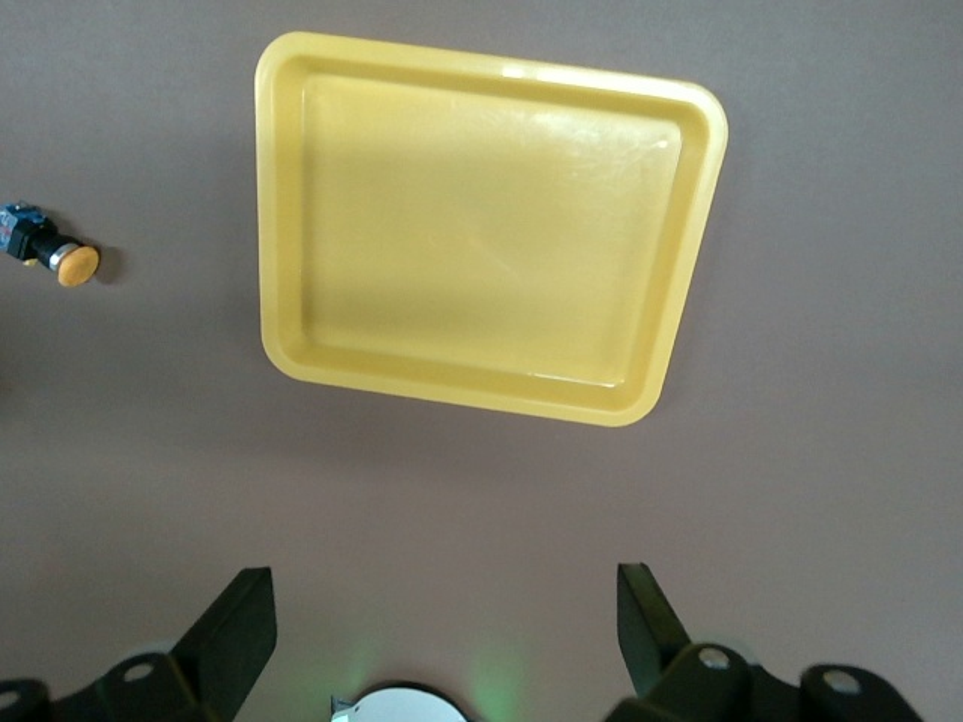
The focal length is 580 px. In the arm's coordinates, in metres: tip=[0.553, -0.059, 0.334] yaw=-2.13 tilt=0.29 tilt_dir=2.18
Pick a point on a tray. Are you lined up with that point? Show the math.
Tray: at (479, 221)
Going straight down, the gripper lands at: (514, 284)
Gap right in the picture ≈ -0.029 m
Gap up in the picture ≈ 0.049 m
Picture right, in the arm's axes = (cos(yaw), sin(yaw)) = (cos(-2.13), sin(-2.13)) = (-0.531, -0.848)
Picture up, in the arm's axes = (-sin(yaw), cos(yaw)) = (0.848, -0.531)
Move = gap right × picture right + gap up × picture up = -0.029 × (-0.531, -0.848) + 0.049 × (0.848, -0.531) = (0.057, -0.001) m
New position = tip + move = (0.553, -0.059) + (0.057, -0.001) = (0.610, -0.060) m
Length of the move = √(0.057² + (-0.001)²) = 0.057 m
Lined up (within 0.02 m)? 0.057 ≥ 0.02, so no
